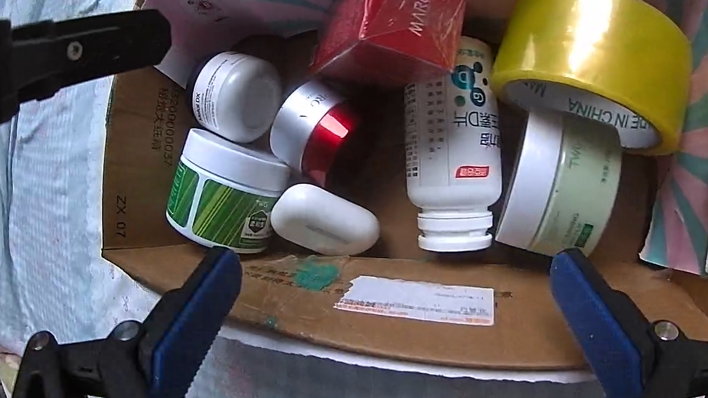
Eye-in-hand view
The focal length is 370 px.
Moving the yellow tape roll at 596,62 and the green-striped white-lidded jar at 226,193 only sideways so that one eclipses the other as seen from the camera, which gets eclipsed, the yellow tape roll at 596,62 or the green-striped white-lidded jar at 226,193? The green-striped white-lidded jar
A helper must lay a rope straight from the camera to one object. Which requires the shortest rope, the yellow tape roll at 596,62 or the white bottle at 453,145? The yellow tape roll
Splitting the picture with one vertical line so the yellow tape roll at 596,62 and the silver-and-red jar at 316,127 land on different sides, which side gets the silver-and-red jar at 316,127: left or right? Left
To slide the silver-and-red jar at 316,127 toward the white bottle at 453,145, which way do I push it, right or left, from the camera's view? Right
